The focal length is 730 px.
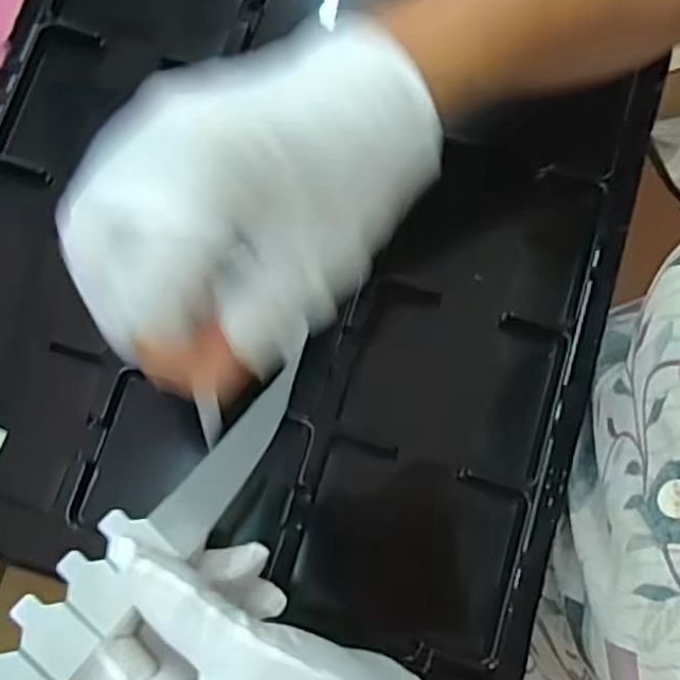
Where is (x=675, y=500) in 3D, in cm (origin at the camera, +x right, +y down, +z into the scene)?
(11.0, 5.4, 25.5)

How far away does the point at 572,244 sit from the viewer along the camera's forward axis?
54.1cm

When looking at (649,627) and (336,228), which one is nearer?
(336,228)

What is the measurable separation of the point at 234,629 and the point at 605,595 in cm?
14.5

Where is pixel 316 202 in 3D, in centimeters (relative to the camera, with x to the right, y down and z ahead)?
(-0.8, -3.9, 21.5)

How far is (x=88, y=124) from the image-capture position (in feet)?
1.323

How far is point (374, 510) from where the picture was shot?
625 mm

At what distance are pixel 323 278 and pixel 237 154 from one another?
0.155 feet

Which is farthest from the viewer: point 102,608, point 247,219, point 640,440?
point 640,440

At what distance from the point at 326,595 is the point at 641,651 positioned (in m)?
0.364

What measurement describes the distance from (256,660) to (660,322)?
0.600 feet

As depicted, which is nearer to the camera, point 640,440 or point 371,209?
point 371,209

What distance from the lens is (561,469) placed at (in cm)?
35.5

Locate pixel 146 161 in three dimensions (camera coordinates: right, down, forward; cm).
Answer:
(-5.4, -4.9, 20.2)

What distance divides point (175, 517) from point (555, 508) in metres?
0.183

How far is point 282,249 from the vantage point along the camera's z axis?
0.214 metres

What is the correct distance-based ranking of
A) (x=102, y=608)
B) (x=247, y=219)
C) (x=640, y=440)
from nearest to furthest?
1. (x=247, y=219)
2. (x=102, y=608)
3. (x=640, y=440)

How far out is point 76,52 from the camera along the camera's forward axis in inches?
15.54

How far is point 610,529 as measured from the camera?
295 millimetres

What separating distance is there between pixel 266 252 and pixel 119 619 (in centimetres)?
13.2

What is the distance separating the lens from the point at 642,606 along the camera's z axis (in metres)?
0.253

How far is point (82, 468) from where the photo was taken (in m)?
0.334
